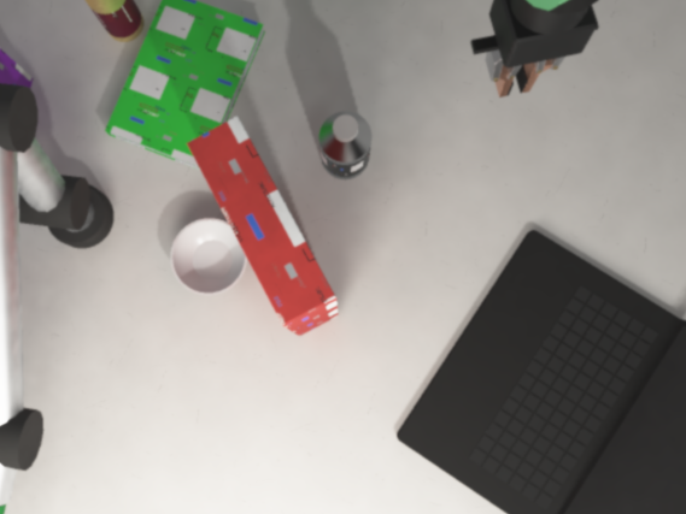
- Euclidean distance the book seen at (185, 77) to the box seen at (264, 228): 15.7 inches
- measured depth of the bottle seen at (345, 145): 37.7 inches
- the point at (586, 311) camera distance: 40.6 inches
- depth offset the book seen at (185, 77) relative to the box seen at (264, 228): 11.9 inches
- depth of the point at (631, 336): 40.5 inches
